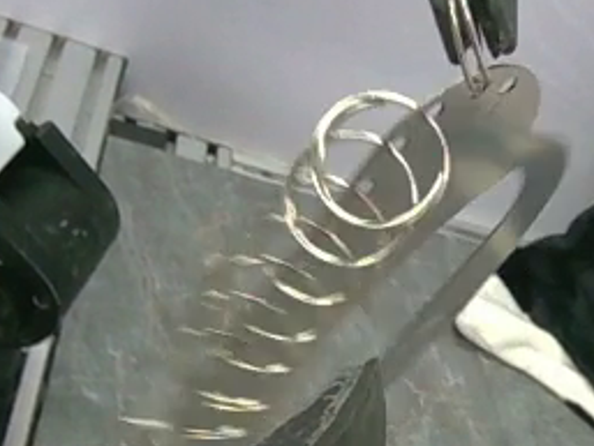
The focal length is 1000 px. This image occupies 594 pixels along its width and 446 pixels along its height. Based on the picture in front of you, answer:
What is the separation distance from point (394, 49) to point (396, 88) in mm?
35

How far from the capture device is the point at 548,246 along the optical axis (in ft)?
2.392

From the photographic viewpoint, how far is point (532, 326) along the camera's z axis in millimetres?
696

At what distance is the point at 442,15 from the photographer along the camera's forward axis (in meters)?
0.175

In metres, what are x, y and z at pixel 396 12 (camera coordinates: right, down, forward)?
(0.075, -0.154, 0.743)

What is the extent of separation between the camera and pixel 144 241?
0.656 meters

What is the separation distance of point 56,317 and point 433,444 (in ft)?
0.875

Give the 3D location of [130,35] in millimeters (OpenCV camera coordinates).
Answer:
(-114, -134, 770)

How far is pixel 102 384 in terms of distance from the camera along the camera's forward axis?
1.864 ft

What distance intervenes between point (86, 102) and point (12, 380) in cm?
25.7

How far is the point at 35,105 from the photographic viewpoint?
711 mm

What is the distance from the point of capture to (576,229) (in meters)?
0.714

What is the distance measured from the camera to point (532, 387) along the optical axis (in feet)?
2.228

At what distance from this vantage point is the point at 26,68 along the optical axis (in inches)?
28.75

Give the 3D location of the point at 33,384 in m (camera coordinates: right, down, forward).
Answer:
(-0.131, 0.084, 0.552)
